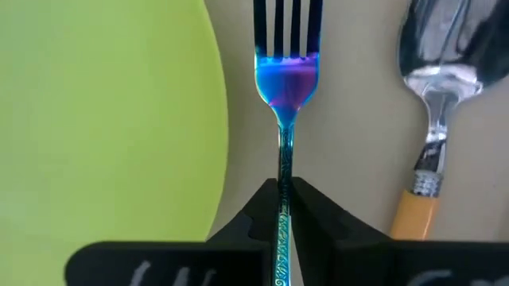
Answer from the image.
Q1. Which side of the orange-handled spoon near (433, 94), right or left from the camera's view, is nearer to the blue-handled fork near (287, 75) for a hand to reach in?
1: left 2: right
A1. 1

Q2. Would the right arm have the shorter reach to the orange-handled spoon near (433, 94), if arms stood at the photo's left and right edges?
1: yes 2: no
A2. 1

